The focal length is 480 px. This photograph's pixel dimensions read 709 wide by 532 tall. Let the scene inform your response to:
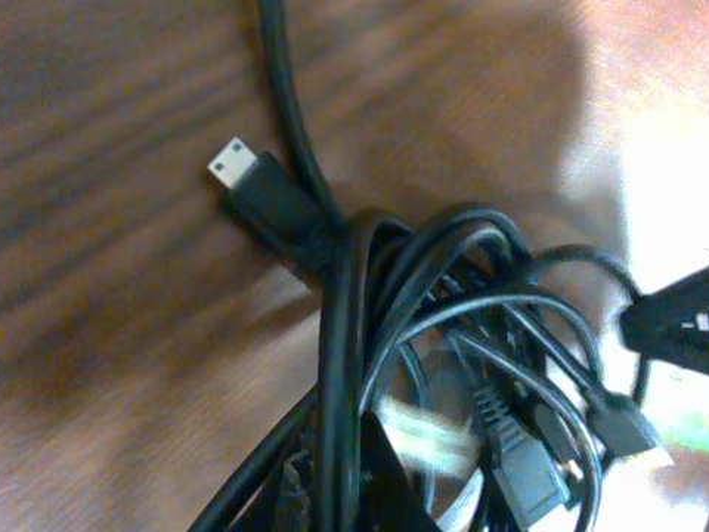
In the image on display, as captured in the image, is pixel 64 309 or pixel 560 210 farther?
pixel 560 210

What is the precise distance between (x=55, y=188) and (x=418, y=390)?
11.0cm

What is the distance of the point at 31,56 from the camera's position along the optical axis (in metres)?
0.093

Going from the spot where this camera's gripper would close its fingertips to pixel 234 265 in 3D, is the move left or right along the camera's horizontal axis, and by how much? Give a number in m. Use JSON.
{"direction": "left", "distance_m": 0.027}

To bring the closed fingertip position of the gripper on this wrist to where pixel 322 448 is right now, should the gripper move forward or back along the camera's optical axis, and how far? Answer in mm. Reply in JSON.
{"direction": "back", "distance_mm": 23}

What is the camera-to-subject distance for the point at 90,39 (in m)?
0.098

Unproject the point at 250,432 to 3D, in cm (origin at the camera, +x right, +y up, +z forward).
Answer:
(-2.6, -4.1, 11.8)

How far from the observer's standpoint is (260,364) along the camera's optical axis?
119mm

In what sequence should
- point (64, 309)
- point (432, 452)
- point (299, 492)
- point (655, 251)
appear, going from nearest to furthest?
point (299, 492), point (64, 309), point (432, 452), point (655, 251)

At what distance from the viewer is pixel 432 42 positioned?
0.480ft

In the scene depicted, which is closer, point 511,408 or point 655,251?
point 511,408

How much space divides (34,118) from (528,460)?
6.62 inches

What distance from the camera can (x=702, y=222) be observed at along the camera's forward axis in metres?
0.241

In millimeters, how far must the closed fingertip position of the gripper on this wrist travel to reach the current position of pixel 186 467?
42

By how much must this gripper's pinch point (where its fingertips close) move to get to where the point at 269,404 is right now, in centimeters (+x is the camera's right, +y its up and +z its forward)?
(-2.0, -0.1, 2.6)

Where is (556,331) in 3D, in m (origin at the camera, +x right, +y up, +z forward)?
(0.076, -0.025, 0.180)

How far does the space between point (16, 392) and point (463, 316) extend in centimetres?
11.3

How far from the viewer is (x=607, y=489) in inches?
8.01

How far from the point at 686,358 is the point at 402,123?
133 millimetres

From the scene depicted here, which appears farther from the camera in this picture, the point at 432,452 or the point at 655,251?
the point at 655,251

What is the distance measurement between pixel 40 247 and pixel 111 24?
4.9cm

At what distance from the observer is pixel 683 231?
23.1 cm

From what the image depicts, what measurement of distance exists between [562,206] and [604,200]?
28 mm

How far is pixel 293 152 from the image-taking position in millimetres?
122

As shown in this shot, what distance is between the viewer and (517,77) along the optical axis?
0.167 meters

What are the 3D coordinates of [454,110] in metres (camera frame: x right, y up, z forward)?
(0.031, 0.049, 0.152)

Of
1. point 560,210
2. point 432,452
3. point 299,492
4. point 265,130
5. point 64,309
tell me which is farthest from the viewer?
point 560,210
